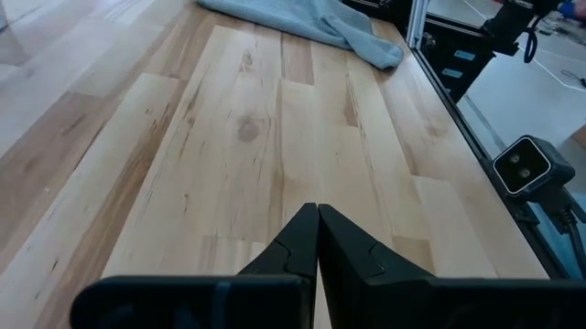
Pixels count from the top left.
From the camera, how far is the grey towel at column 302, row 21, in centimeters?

44 cm

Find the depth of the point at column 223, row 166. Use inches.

9 in

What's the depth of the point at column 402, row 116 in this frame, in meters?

0.35 m

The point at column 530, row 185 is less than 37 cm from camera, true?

Yes

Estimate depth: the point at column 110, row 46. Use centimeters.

30 cm

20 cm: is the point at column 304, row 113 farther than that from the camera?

Yes

